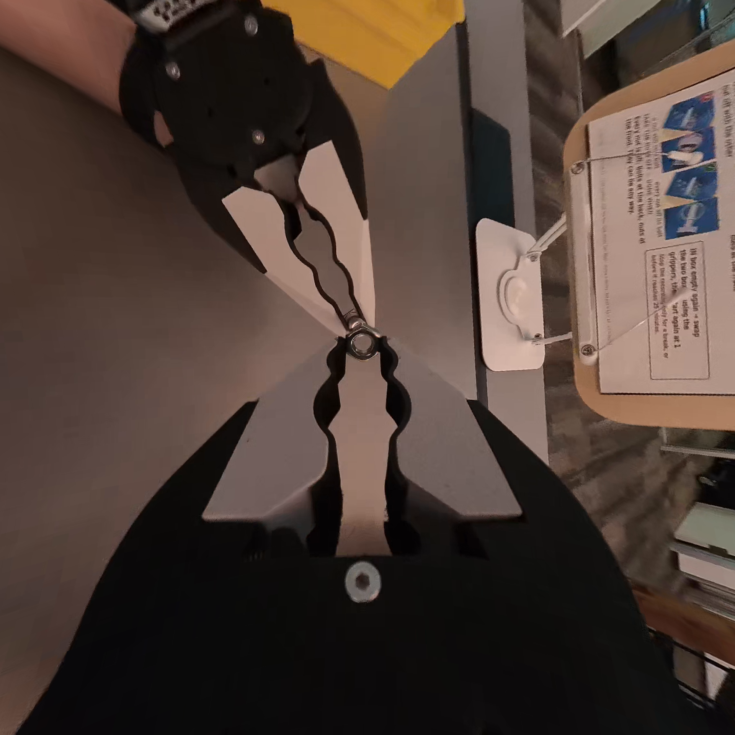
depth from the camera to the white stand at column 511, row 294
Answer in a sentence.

Its depth is about 18.5 inches.

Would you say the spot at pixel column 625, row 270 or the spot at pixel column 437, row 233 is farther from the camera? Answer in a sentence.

It's the spot at pixel column 437, row 233.

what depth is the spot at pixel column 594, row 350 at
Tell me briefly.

Around 12.4 inches.

